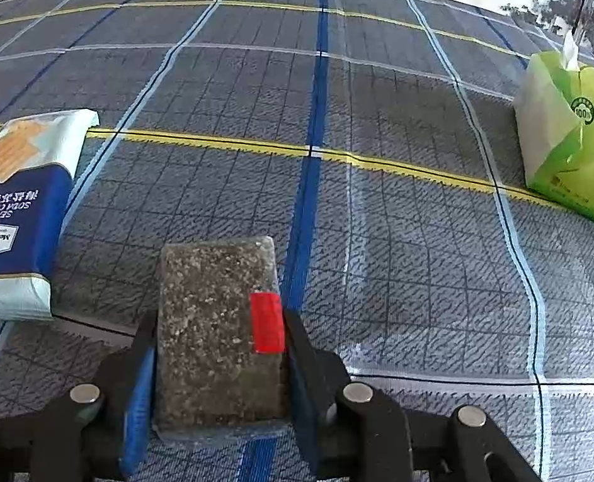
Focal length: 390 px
Question: Judging from the image, how far is the spot at pixel column 508, row 184 from the spot at pixel column 375, row 444?
Options: 0.693m | 0.176m | 1.378m | 0.349m
Answer: 0.176m

Question: checking depth order, the spot at pixel column 142, row 116 or the spot at pixel column 151, row 245 nearer the camera?
Options: the spot at pixel column 142, row 116 | the spot at pixel column 151, row 245
Answer: the spot at pixel column 151, row 245

Question: Need the closer of the spot at pixel column 508, row 184 and the spot at pixel column 72, row 170 to the camera.
Options: the spot at pixel column 72, row 170 | the spot at pixel column 508, row 184
Answer: the spot at pixel column 72, row 170

Question: Guess how far the spot at pixel column 375, row 444 is from the lens.
Options: 0.145m | 0.030m | 0.066m
Answer: 0.066m

Question: What is the distance between the camera and the spot at pixel column 510, row 201?
Options: 0.277m | 0.184m
Answer: 0.184m

Question: What's the camera's distance to the spot at pixel column 139, row 448?
Options: 0.130m | 0.071m | 0.038m | 0.021m
Answer: 0.071m

Question: Calculate the distance from the spot at pixel column 139, row 448 to the spot at pixel column 142, row 116.
Options: 0.180m | 0.295m | 0.483m | 0.791m
Answer: 0.180m

